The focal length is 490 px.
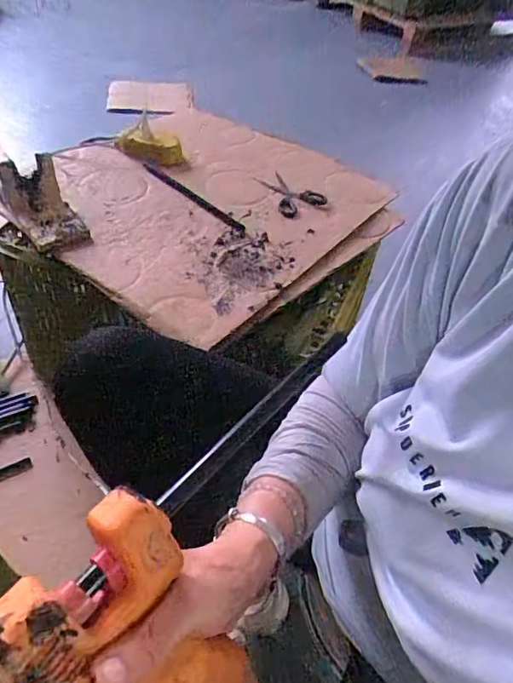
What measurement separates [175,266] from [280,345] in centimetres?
20.4

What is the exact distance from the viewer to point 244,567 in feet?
0.916

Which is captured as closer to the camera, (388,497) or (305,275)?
(388,497)

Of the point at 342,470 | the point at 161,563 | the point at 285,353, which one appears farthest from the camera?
the point at 285,353

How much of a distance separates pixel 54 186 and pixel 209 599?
0.742 metres

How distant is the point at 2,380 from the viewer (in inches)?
38.76

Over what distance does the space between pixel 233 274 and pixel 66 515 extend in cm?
47.5

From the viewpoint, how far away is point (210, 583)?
257 millimetres

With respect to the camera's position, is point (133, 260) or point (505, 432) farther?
point (133, 260)

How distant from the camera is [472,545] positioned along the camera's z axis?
0.278 m

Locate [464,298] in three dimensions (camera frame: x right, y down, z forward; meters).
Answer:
(0.119, -0.025, 0.280)

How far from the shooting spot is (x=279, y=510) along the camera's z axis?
326mm

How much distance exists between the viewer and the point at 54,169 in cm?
83.6

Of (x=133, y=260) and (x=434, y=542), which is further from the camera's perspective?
(x=133, y=260)

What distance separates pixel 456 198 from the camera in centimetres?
28.9

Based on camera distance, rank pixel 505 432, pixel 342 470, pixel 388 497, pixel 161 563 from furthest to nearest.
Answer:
pixel 342 470
pixel 388 497
pixel 505 432
pixel 161 563

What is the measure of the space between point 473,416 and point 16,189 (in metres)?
0.743

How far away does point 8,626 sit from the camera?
0.628 feet

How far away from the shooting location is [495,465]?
0.263 meters

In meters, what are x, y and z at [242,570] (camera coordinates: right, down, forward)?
(-0.008, 0.130, 0.277)

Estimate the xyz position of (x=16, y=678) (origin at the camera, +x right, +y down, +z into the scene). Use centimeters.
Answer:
(-9.1, 12.8, 18.6)

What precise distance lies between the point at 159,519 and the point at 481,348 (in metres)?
0.192

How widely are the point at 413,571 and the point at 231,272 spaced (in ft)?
1.664
